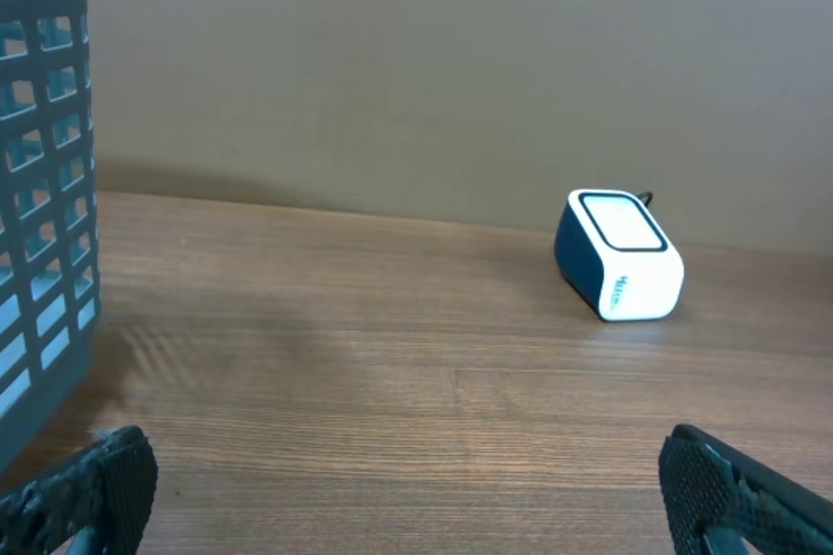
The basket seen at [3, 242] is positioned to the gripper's left.
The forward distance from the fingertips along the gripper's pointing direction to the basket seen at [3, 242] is 131 mm.
